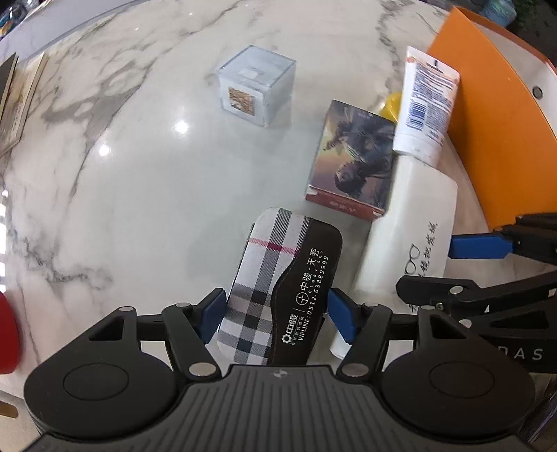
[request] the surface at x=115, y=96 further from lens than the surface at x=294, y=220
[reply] Yes
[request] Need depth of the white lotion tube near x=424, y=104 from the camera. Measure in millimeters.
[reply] 167 mm
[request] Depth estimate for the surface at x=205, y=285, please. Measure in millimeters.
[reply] 175 mm
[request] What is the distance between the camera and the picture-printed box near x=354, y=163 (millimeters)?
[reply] 176 mm
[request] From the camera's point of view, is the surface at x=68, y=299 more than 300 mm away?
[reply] No
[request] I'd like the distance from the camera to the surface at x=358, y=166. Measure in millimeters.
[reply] 175 mm
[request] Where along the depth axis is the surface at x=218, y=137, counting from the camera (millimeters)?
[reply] 202 mm
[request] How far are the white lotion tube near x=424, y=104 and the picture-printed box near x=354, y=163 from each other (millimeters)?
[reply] 84 mm
